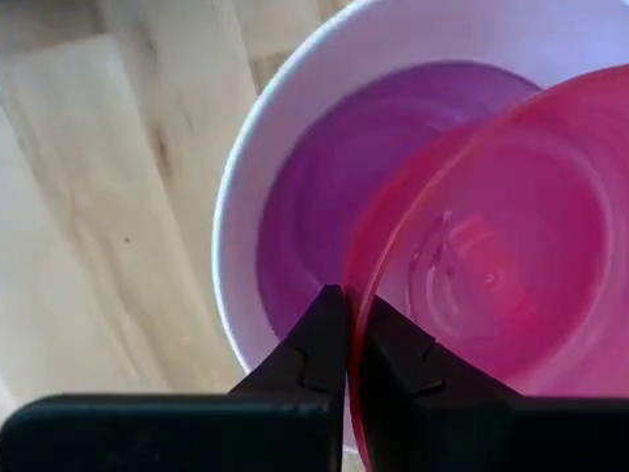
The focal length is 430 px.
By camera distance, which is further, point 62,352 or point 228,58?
point 62,352

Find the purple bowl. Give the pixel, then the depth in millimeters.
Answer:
(332,197), 151 millimeters

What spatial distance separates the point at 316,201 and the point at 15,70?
118mm

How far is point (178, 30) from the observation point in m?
0.155

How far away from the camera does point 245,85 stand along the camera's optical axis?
0.538ft

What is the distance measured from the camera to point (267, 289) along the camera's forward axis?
140 mm

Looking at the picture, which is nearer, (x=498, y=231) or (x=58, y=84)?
(x=498, y=231)

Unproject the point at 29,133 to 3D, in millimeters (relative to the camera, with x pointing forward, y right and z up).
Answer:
(156, -106, 38)

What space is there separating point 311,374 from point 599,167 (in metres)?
0.112

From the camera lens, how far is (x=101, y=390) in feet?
0.620

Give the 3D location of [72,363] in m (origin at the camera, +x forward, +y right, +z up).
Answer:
(0.183, -0.106, -0.056)

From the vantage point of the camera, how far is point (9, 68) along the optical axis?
14.9 centimetres

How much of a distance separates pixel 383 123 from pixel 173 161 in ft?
0.273

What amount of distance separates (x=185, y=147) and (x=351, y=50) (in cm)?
8.0

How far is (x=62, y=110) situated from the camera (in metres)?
0.155

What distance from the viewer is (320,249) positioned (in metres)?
0.161

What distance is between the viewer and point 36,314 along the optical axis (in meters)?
0.174

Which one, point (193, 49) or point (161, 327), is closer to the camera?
point (193, 49)
